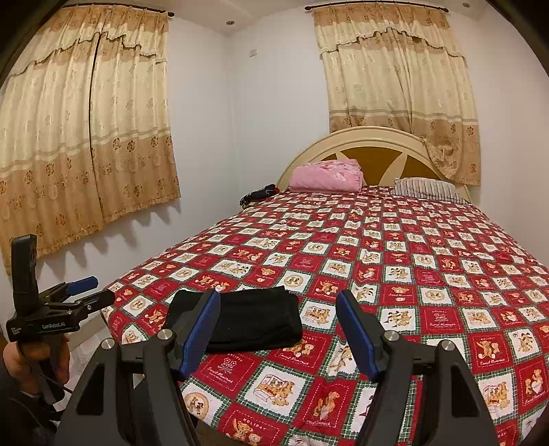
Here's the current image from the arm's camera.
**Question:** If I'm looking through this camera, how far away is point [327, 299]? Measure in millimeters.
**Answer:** 463 mm.

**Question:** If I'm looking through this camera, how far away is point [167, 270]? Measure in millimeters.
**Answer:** 655 mm.

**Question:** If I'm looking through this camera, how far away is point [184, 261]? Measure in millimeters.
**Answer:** 713 mm.

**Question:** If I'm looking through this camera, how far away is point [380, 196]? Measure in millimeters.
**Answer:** 1343 mm.

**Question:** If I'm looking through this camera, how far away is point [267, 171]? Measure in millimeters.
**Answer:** 2233 mm.

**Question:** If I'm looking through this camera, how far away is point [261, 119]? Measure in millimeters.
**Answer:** 2038 mm.

